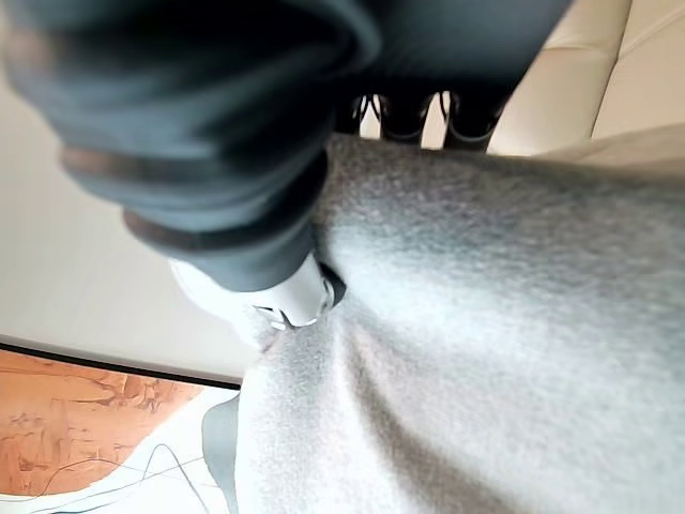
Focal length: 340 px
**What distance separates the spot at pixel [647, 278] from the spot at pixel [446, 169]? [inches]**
Close to 2.1 in.

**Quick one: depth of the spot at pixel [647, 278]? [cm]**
Maybe 7.9 cm.

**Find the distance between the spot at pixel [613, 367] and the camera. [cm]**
Around 8.2 cm.

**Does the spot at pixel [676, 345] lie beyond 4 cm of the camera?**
Yes.

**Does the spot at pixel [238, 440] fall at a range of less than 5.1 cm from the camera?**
No.

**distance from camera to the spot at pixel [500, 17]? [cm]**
Somewhere near 5.8 cm.

